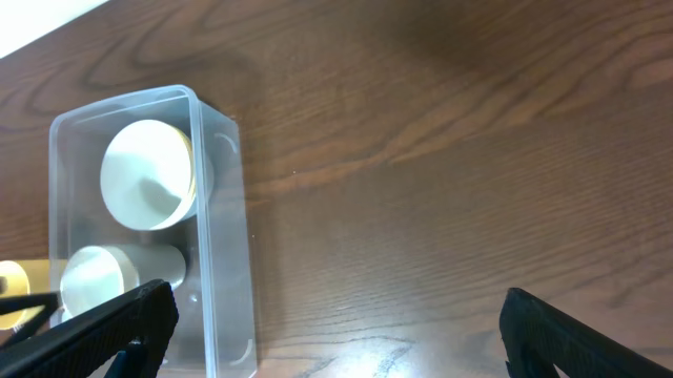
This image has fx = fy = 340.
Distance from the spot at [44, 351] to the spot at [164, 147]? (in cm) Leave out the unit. 32.8
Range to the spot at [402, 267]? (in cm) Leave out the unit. 34.4
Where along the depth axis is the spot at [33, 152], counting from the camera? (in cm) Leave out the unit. 49.9
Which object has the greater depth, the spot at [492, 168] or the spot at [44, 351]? spot at [492, 168]
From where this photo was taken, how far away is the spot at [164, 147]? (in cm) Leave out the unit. 35.7
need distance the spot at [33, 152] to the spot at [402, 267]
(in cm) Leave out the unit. 55.2
